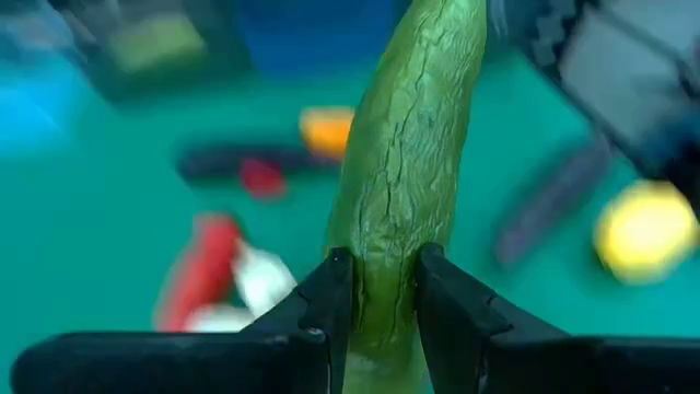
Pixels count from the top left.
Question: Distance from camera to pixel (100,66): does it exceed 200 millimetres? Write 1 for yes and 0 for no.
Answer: 1

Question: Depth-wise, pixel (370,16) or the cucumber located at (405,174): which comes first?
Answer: The cucumber located at (405,174) is nearer the lens.

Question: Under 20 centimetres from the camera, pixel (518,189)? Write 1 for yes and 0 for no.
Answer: 0

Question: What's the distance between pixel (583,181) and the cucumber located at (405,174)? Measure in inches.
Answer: The distance is about 11.2 inches.

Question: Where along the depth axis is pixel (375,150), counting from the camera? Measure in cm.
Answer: I'd say 10.5 centimetres.

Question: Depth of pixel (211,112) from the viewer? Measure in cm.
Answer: It's roughly 45.2 centimetres from the lens.

